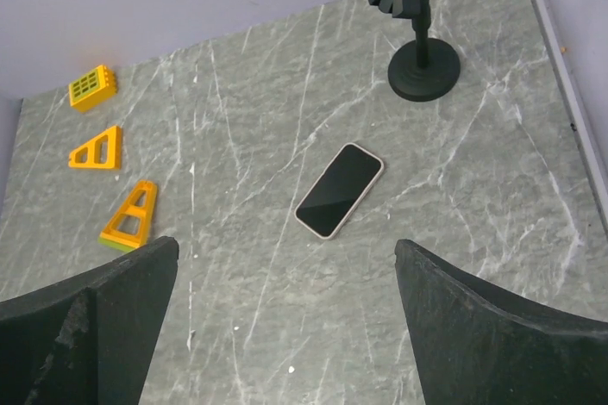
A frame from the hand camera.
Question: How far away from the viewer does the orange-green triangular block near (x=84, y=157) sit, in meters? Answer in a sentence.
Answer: The orange-green triangular block near (x=84, y=157) appears at a camera distance of 0.794 meters.

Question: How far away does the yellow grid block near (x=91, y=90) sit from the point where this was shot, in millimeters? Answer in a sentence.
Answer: The yellow grid block near (x=91, y=90) is at a depth of 805 millimeters.

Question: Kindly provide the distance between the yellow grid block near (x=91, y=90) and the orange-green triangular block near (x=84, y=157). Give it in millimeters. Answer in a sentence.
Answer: The direct distance between the yellow grid block near (x=91, y=90) and the orange-green triangular block near (x=84, y=157) works out to 148 millimeters.

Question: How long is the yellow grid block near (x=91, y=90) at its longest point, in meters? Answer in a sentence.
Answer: The object referred to as the yellow grid block near (x=91, y=90) is roughly 0.113 meters long.

